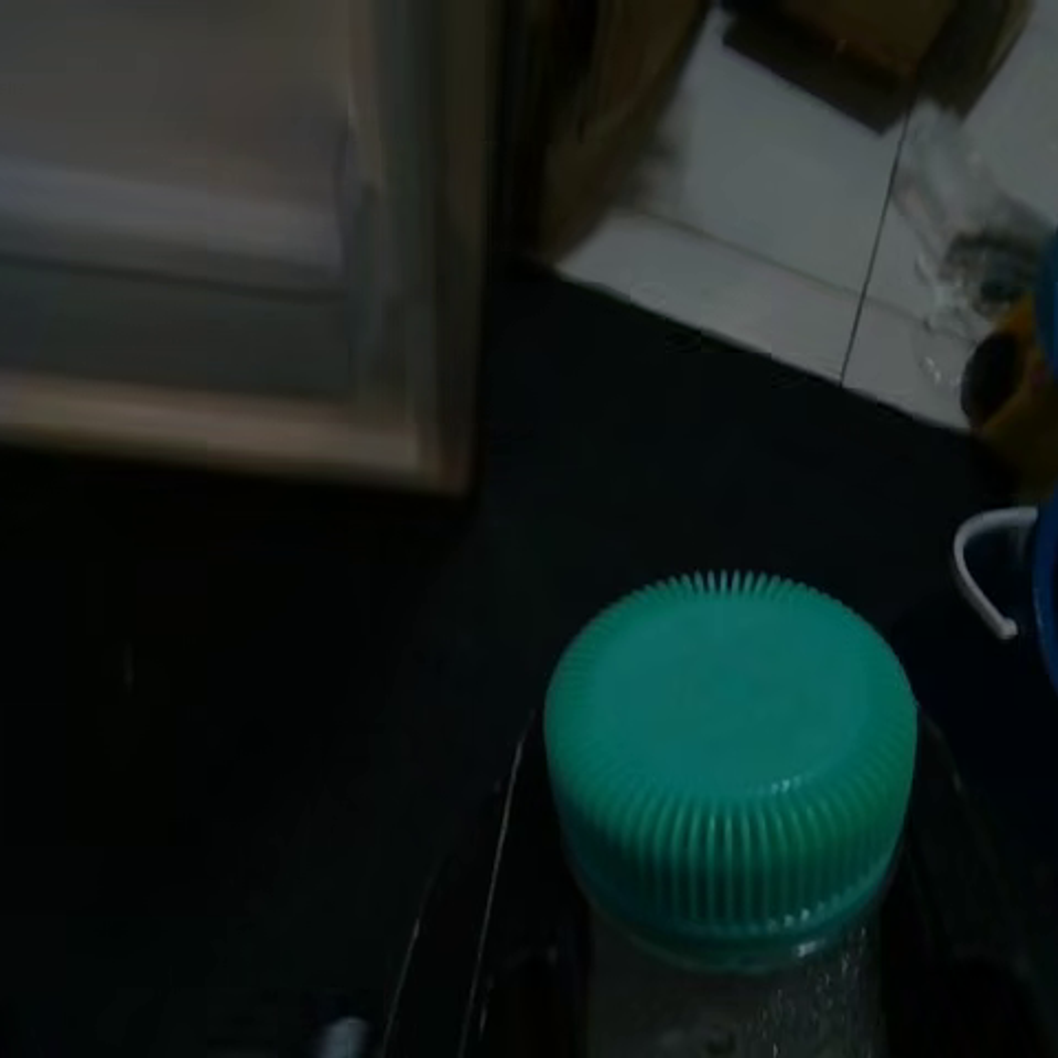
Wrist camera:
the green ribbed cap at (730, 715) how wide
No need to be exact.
28 millimetres.
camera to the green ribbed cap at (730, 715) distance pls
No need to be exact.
67 millimetres.
